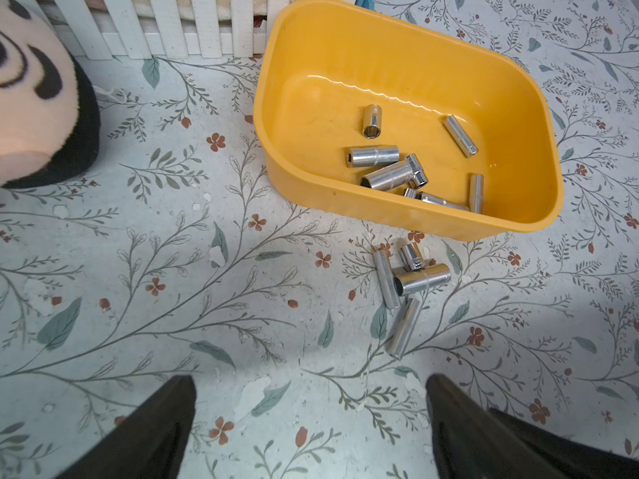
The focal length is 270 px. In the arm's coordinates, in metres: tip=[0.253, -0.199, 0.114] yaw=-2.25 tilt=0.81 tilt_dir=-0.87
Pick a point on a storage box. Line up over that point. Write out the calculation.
Storage box: pixel (325, 54)
Where the gripper would land: (288, 360)
Gap right in the picture: about 0.025 m
Gap up in the picture: about 0.255 m
Picture right, in the arm's axes = (cos(yaw), sin(yaw)) = (cos(-2.25), sin(-2.25)) = (-0.628, -0.778)
Picture up, in the arm's axes = (-sin(yaw), cos(yaw)) = (0.778, -0.628)
Move = gap right * picture right + gap up * picture up = 0.025 * (-0.628, -0.778) + 0.255 * (0.778, -0.628) = (0.183, -0.180) m
New position = tip + move = (0.253, -0.199) + (0.183, -0.180) = (0.436, -0.379) m
Length of the move = sqrt(0.183^2 + (-0.180)^2) = 0.257 m
Lined up before the move (within 0.02 m)? 0.257 >= 0.02, so no
